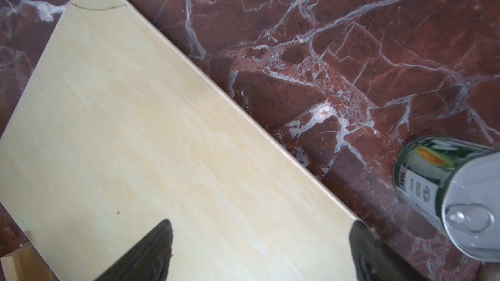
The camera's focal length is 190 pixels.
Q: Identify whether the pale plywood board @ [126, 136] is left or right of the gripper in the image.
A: left
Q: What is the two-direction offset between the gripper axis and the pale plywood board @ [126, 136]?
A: left 16.2 cm; down 2.7 cm
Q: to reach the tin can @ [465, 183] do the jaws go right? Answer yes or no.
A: yes
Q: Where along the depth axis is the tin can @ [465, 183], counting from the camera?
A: 12.8 cm
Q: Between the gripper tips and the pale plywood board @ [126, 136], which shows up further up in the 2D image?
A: the pale plywood board @ [126, 136]
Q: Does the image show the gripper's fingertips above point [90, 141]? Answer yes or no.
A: no
